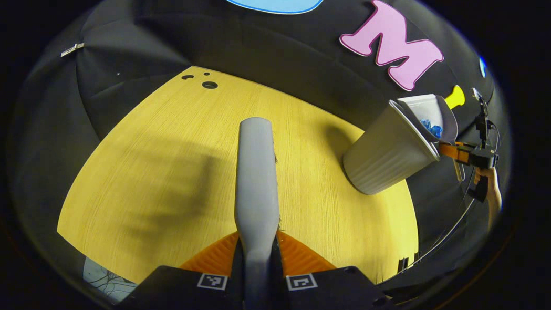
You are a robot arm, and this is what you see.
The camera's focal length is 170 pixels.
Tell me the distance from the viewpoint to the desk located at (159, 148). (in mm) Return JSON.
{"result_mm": 296}
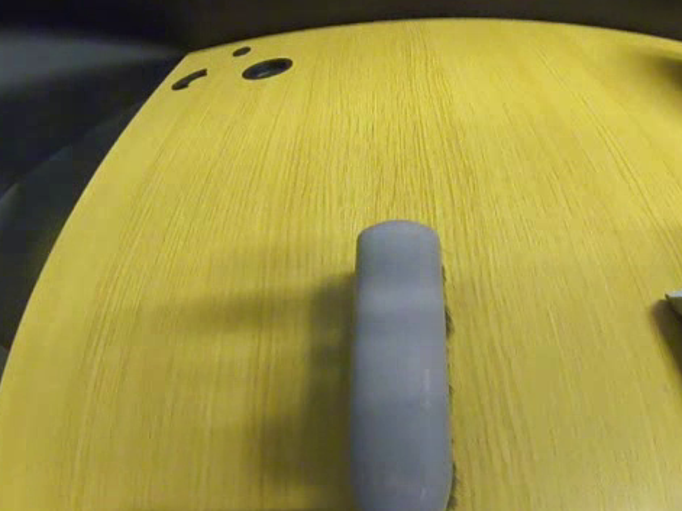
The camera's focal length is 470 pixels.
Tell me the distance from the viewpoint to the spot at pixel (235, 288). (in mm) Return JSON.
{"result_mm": 264}
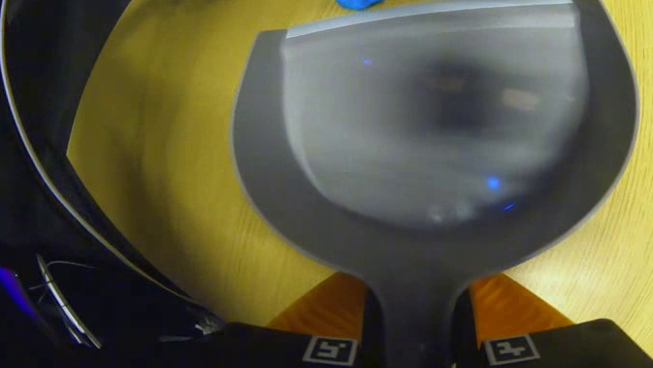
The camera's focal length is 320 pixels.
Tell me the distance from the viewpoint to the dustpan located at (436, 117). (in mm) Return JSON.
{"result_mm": 140}
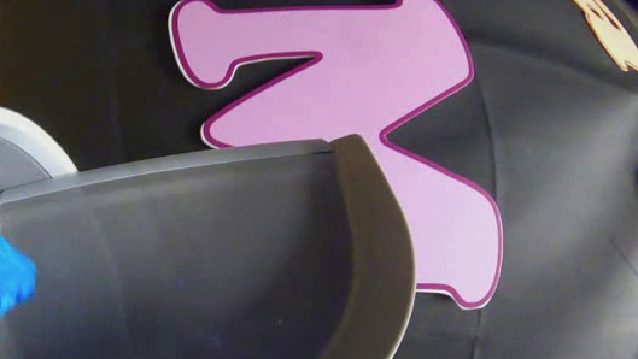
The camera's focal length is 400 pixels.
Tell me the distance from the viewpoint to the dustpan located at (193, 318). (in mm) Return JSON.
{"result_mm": 135}
